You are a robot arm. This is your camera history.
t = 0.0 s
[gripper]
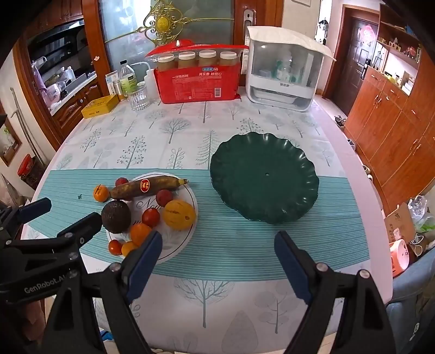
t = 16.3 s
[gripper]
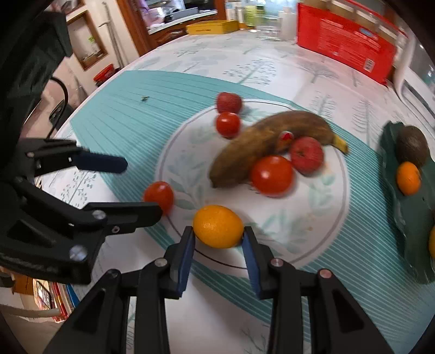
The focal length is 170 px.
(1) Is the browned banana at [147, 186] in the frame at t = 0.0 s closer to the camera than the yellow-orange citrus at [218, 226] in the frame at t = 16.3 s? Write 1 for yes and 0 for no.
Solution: 0
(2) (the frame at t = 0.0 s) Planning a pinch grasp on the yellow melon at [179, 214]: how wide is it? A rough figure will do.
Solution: 2 in
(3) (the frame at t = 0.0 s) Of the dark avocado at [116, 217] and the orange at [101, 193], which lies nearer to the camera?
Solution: The dark avocado
